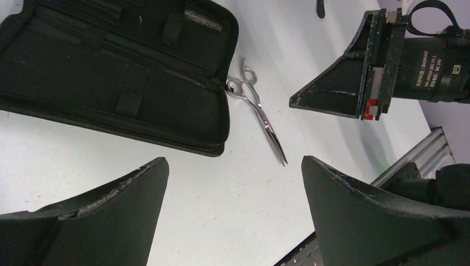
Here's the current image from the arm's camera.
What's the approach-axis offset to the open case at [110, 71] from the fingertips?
0.122 m or so.
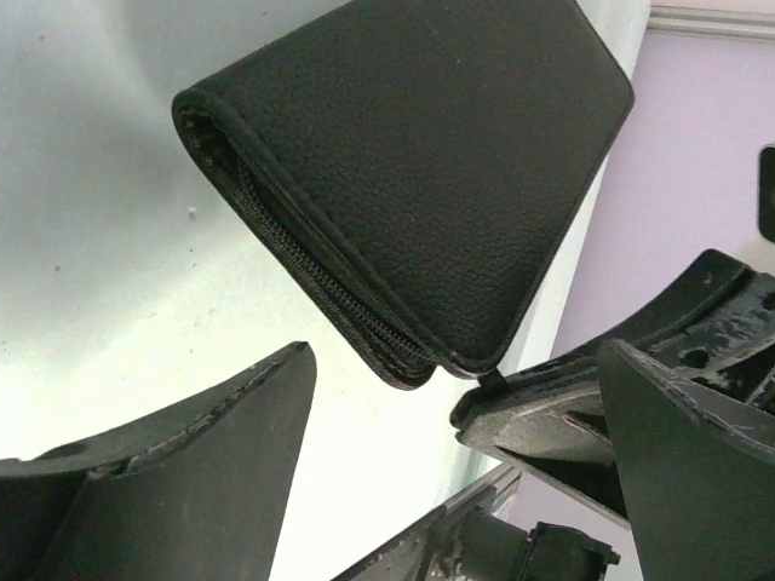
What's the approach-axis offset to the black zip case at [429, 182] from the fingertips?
0.034 m or so.
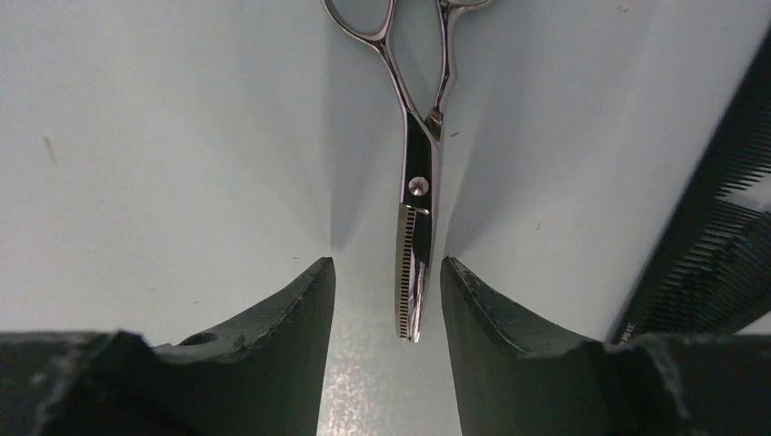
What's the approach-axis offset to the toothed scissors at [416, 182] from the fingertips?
0.014 m or so.
